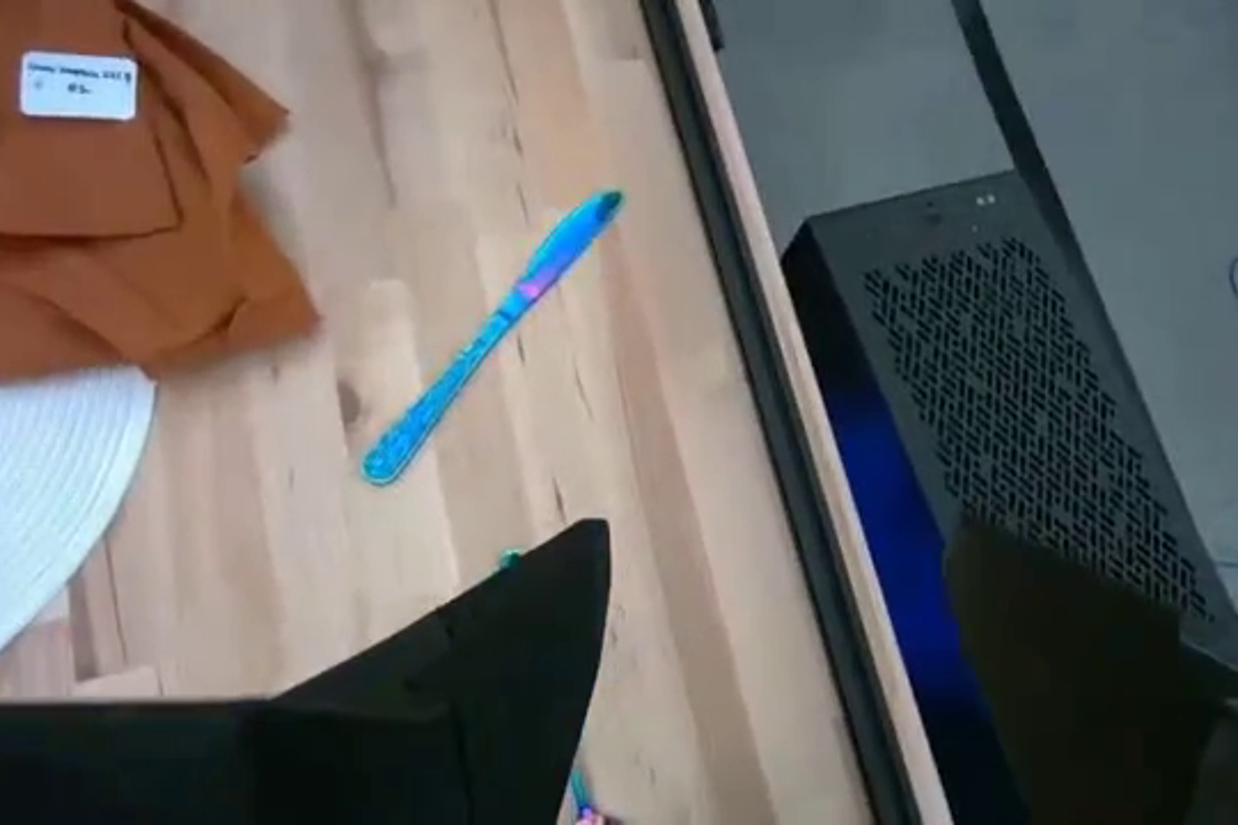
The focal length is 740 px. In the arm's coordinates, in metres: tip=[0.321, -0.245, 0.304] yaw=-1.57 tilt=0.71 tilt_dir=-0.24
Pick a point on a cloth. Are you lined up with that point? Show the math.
Cloth: at (129, 264)
Where the gripper would land if it went straight down: (611, 634)
Error right in the picture: about -0.263 m
Error up in the picture: about 0.183 m
Picture right, in the arm's axes = (cos(yaw), sin(yaw)) = (cos(-1.57), sin(-1.57)) = (0.001, -1.000)
Picture up, in the arm's axes = (-sin(yaw), cos(yaw)) = (1.000, 0.001)
Move = error right * picture right + error up * picture up = -0.263 * (0.001, -1.000) + 0.183 * (1.000, 0.001) = (0.183, 0.263) m
Target = tip + move = (0.321, -0.245) + (0.183, 0.263) = (0.504, 0.018) m
Length of the move = sqrt(0.183^2 + 0.263^2) = 0.320 m
Lined up (within 0.02 m)? 0.320 >= 0.02, so no
